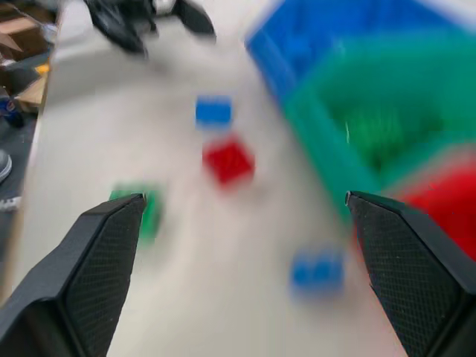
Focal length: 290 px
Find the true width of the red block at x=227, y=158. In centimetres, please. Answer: ~3.6cm
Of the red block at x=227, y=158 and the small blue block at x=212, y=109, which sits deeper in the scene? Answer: The small blue block
